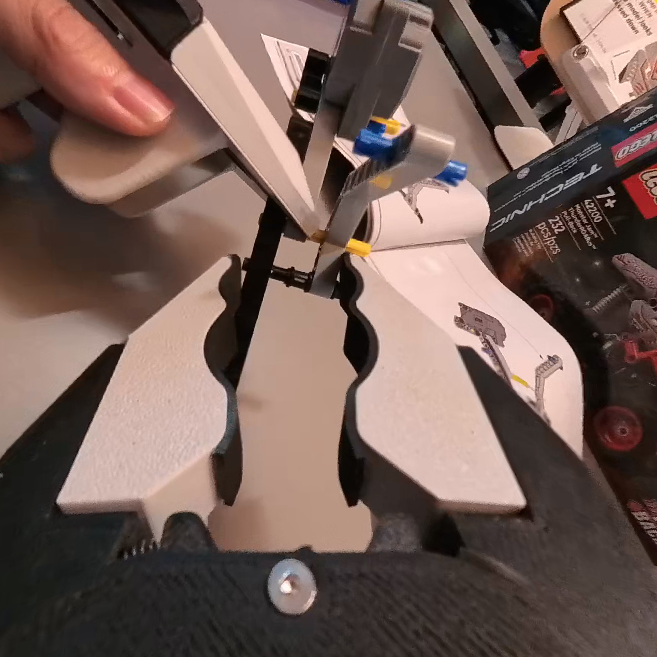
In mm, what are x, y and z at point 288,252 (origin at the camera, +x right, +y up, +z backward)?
(-24, 44, -227)

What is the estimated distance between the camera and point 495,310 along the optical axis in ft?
0.97

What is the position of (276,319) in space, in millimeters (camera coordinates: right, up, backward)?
(-28, 6, -208)

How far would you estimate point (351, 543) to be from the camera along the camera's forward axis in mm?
194

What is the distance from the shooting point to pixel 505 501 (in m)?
0.07

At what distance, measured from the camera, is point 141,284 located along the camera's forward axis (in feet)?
0.56

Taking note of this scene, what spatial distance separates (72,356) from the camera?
14.7 cm

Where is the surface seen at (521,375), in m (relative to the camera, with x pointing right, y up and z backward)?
(0.112, -0.025, -0.262)

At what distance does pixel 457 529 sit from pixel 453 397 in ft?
0.08

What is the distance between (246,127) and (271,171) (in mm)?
14

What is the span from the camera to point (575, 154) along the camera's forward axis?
0.34 meters

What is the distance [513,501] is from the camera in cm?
6.8

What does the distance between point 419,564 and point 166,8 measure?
125 mm

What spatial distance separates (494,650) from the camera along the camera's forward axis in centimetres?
5.0

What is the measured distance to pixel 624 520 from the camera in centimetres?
6.7
